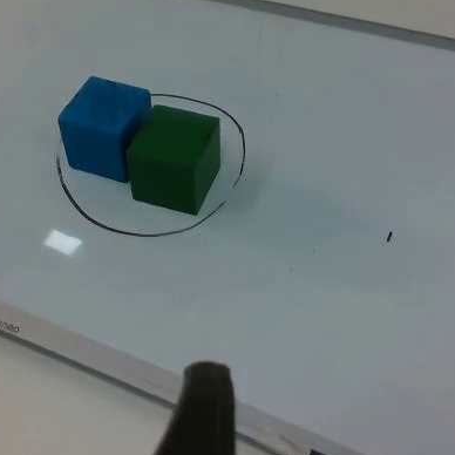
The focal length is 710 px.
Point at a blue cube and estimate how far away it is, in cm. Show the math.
Location: (100, 122)
Edge pixels: (88, 171), (113, 82)
Span in pixels = √((113 - 88)² + (171 - 82)²) = 92 px
True span ≈ 6.7 cm
Depth = focal length · true span / span in pixels = 710 · 6.7 / 92 = 51.7 cm
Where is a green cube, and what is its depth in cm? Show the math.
Location: (174, 155)
Edge pixels: (161, 205), (185, 111)
Span in pixels = √((185 - 161)² + (205 - 111)²) = 97 px
True span ≈ 6.7 cm
Depth = focal length · true span / span in pixels = 710 · 6.7 / 97 = 49.0 cm
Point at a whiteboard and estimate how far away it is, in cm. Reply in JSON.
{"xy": [353, 278], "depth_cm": 45.6}
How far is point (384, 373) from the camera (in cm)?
41.1
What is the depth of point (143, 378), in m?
0.419
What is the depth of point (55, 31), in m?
0.659
